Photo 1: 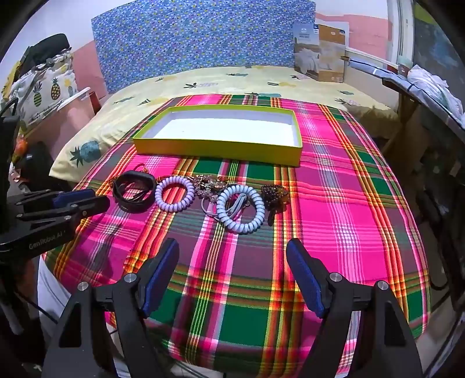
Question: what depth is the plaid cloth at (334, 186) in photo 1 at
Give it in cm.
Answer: 22.3

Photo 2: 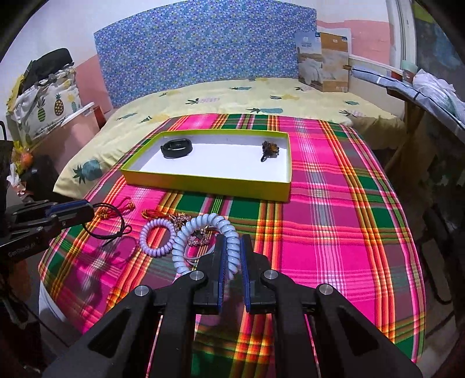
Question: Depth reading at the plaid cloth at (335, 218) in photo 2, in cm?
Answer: 20.5

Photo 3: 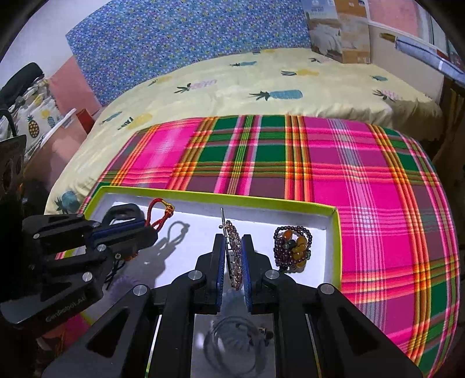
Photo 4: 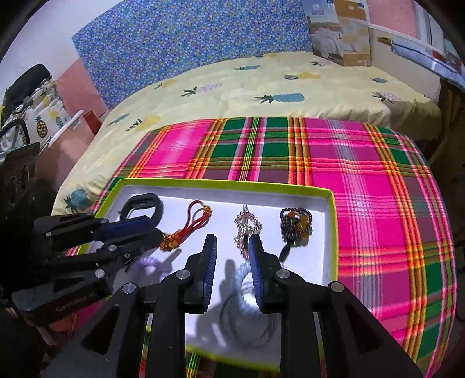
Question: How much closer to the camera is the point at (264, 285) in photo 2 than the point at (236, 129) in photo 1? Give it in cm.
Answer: 25.3

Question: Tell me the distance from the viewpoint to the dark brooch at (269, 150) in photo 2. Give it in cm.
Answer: 30.1

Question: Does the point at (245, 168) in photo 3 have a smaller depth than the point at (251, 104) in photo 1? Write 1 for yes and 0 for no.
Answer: 1

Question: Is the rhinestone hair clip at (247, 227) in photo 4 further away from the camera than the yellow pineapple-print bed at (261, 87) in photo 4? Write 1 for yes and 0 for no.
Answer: 0

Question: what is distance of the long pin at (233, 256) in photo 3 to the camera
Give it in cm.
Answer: 11.7

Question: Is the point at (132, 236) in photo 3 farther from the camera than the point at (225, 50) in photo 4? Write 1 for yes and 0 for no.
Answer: 0

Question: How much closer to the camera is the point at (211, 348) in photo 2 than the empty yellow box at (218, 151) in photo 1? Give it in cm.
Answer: 14.3

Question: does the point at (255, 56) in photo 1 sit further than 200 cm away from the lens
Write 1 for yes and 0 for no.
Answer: 0

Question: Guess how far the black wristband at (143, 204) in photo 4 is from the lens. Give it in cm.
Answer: 21.8

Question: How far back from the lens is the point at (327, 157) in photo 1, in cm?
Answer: 26.5

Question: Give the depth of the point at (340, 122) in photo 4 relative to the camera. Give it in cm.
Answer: 25.1

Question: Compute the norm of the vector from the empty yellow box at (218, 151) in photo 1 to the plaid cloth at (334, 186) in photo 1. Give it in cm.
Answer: 17.4

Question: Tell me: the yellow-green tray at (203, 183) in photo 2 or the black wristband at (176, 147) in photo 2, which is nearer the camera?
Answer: yellow-green tray

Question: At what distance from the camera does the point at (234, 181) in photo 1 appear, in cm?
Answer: 23.4

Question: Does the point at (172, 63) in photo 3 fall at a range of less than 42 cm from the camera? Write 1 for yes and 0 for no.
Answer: 0

